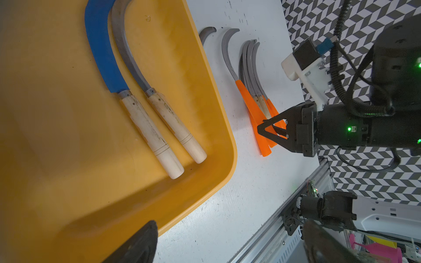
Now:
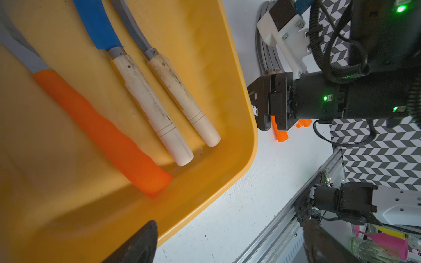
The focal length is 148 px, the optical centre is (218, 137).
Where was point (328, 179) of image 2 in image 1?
[314, 190]
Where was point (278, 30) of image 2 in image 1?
moved
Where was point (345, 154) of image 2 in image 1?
[331, 166]
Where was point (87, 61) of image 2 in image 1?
[103, 100]
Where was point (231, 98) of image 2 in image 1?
[214, 123]
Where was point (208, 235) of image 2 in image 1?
[198, 240]
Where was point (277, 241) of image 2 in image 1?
[265, 249]
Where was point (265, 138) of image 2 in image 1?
[250, 153]
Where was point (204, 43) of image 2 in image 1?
[192, 81]
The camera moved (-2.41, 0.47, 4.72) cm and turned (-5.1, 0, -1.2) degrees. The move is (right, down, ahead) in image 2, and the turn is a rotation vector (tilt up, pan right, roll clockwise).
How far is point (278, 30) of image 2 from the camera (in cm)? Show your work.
In image 1: it moved, so can't triangulate
Estimated depth ≈ 18.7 cm
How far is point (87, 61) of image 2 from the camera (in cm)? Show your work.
In image 1: (103, 100)
Lens distortion: small
Corrected for the turn = (103, 100) rotated by (5.1, 0, 1.2) degrees = (101, 83)
Shift in y = 83 − 61 = 22 px
Pixels from centre = 83 − 137 = -54 px
Depth = (focal length × move down − pixels from centre × move ahead) ÷ shift = (148 × 0.47 − (-54) × 4.72) ÷ 22 = (69.56 − (-254.88)) ÷ 22 = 324.44 ÷ 22 = 14.7 cm
